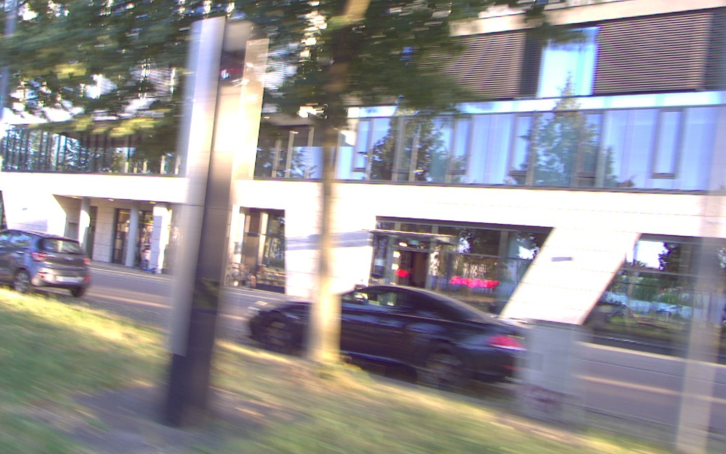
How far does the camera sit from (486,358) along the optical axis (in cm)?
725

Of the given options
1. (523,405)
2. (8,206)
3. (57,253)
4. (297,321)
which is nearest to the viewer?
(523,405)

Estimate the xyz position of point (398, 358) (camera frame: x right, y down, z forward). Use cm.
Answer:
(51, 183, 763)

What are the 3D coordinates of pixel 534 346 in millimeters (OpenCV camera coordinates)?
(1965, 1344, 6275)

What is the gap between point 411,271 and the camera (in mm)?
22796

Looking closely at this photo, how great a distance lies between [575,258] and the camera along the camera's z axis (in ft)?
56.8

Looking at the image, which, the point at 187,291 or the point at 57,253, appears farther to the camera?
the point at 57,253

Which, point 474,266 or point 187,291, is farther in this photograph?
point 474,266

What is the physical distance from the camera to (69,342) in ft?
19.3

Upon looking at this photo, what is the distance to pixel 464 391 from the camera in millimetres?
7682

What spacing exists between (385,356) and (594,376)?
17.9 feet

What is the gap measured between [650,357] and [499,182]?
693 cm

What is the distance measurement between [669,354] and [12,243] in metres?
18.2

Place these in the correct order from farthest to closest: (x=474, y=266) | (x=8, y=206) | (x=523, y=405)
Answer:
(x=8, y=206), (x=474, y=266), (x=523, y=405)

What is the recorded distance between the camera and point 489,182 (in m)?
19.2

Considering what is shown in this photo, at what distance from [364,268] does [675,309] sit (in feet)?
32.3

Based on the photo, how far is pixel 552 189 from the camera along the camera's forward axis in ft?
59.5

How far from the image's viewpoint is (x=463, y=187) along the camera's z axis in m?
19.3

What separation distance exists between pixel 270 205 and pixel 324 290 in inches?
656

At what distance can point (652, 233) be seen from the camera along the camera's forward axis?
16693 millimetres

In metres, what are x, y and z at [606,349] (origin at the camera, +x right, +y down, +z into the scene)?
(6.97, 3.43, 15.87)

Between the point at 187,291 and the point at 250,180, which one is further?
the point at 250,180

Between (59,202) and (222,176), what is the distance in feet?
99.2
